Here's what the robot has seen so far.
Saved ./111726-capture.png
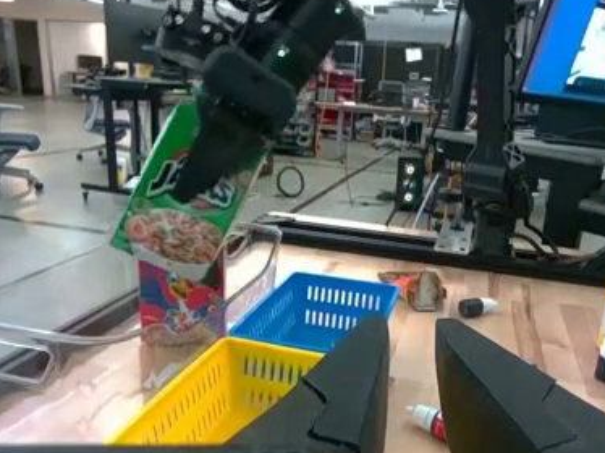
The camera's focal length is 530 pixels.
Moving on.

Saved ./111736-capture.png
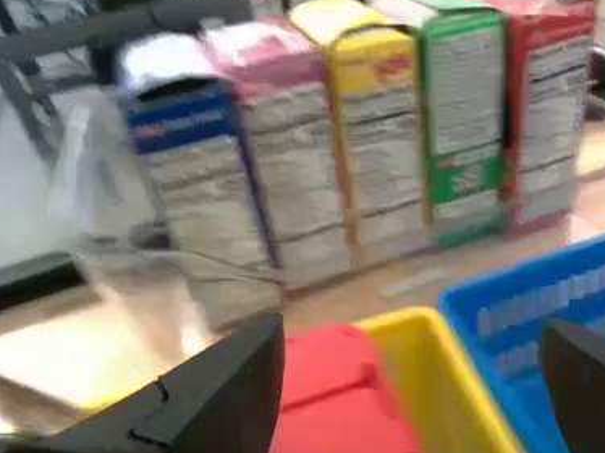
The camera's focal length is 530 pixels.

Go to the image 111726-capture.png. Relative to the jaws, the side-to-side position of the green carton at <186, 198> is 0.146 m to the left.
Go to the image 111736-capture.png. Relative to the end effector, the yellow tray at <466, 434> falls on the right.
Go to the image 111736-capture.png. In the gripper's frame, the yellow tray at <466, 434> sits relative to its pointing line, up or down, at 0.053 m down.
